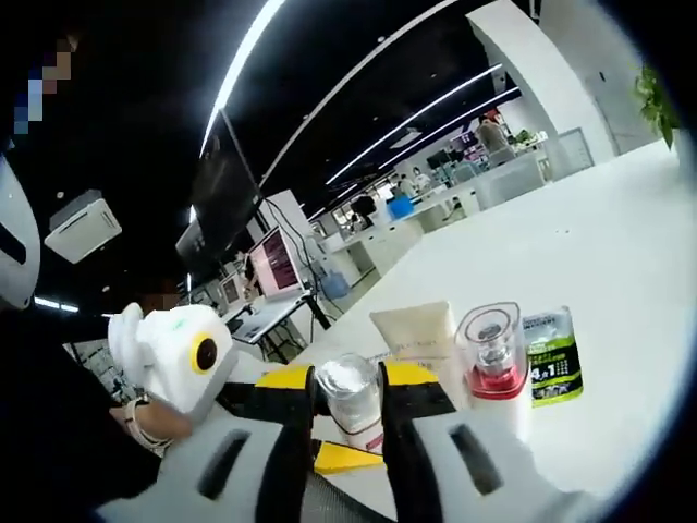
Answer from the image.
[request] Which sits further from the lens, the beige tube located at (414, 330) or the surface at (462, 264)?
a: the beige tube located at (414, 330)
b: the surface at (462, 264)
[reply] b: the surface at (462, 264)
[request] The pump bottle located at (496, 354) is how far from the camera?
a: 1.8 in
b: 3.9 in
c: 0.8 in
d: 0.4 in
[reply] b: 3.9 in
[request] Please estimate how far the pump bottle located at (496, 354) lies from the beige tube located at (414, 330).
a: 2.1 in
b: 3.4 in
[reply] a: 2.1 in
[request] Depth estimate for the surface at (347, 302), please.
a: 133.6 in
b: 87.6 in
c: 57.5 in
[reply] a: 133.6 in
